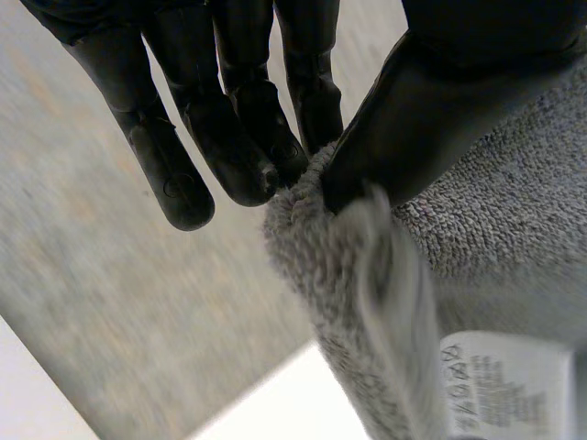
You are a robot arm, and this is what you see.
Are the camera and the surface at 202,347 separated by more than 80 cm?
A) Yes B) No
B
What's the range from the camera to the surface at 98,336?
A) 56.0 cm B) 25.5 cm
A
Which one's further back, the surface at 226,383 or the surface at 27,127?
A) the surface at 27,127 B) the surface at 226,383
B
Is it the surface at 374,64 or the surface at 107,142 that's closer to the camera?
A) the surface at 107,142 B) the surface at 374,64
A
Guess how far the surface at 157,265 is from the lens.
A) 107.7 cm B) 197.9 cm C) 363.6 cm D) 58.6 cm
D
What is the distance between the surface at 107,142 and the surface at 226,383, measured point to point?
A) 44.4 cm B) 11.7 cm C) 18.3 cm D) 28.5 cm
A
